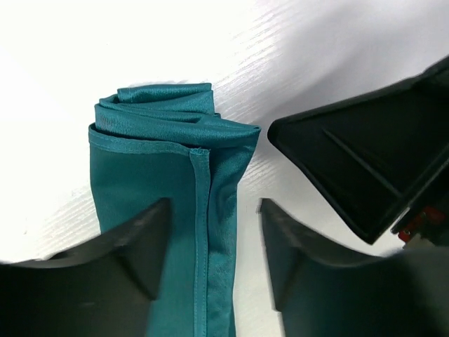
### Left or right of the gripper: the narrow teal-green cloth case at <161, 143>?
left

